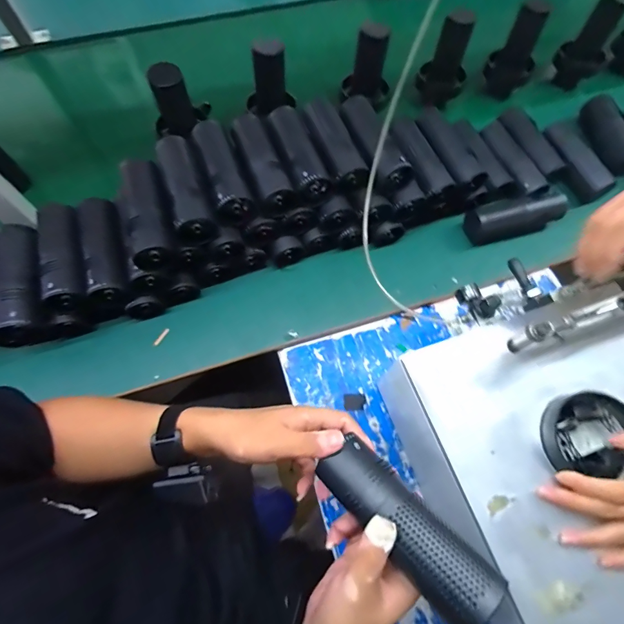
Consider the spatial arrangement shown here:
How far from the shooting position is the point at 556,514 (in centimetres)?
36.1

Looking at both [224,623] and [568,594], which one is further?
[224,623]

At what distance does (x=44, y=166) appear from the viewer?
2.751 feet

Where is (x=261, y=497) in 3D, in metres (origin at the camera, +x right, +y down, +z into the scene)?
(-0.140, 0.515, 1.015)

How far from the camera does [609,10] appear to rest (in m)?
0.728

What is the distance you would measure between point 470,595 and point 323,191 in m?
0.480

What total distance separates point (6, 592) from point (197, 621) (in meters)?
0.191

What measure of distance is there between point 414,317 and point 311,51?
761 mm

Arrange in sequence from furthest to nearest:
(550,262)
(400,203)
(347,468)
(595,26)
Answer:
1. (595,26)
2. (550,262)
3. (400,203)
4. (347,468)

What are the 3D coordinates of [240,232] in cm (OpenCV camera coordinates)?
(-10.8, -12.0, 55.1)

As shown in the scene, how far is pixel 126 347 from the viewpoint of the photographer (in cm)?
56.3

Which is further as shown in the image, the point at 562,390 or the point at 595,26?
the point at 595,26

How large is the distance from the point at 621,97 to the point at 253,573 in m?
1.238

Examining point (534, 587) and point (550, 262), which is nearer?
point (534, 587)

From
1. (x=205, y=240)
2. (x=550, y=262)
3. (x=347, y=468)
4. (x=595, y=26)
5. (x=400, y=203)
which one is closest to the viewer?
(x=347, y=468)

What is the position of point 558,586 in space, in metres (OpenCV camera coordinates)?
(0.232, 0.258, 0.344)

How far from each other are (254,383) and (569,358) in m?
0.417

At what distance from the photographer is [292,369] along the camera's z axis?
1.891 feet

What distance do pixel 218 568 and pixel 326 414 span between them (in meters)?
0.239

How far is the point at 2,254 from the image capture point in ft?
1.679

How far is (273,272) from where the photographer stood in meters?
0.621

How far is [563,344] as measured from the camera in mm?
437

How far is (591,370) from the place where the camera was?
420 millimetres
